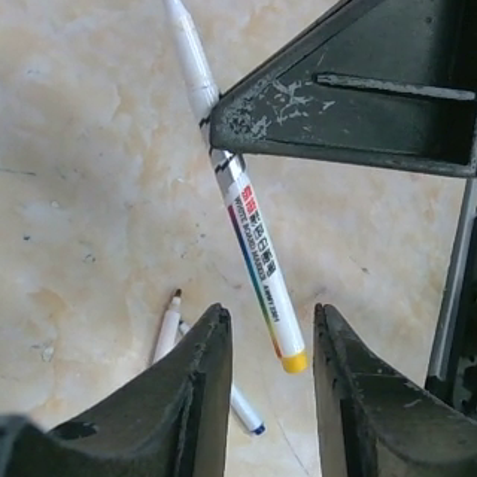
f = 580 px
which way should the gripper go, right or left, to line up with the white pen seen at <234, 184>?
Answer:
left
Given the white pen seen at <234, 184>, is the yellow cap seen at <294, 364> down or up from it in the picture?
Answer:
down
